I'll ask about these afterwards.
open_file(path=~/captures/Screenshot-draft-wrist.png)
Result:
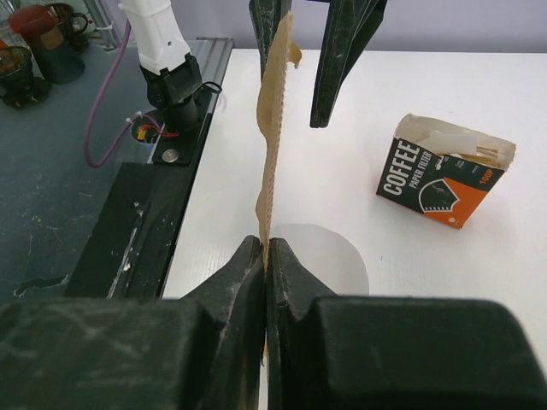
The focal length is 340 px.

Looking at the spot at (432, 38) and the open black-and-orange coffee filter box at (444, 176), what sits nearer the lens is the open black-and-orange coffee filter box at (444, 176).
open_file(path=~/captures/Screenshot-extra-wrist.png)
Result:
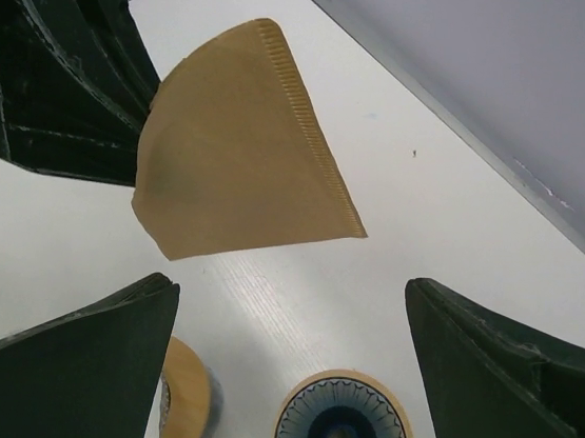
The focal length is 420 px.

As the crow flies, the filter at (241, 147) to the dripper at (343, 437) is 29.9 cm.
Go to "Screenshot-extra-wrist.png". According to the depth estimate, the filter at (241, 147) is 16.5 cm from the camera.
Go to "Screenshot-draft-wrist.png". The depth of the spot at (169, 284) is 47.0 cm.
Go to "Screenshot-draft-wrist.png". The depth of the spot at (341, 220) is 51.1 cm.
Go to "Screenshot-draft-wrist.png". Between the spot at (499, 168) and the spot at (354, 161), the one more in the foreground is the spot at (499, 168).
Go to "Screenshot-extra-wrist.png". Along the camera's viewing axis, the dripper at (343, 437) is 35.6 cm out.
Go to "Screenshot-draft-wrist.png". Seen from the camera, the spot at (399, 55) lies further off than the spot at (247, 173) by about 15.8 cm.
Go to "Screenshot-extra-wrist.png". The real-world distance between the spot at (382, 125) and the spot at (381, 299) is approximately 25.3 cm.
